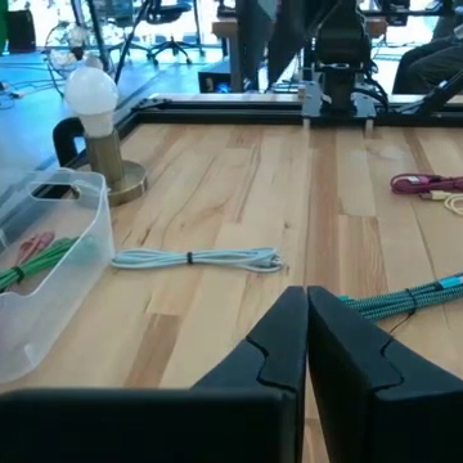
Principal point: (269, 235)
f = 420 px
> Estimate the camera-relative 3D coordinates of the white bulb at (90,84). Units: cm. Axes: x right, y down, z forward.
(-20.0, -17.0, 46.5)
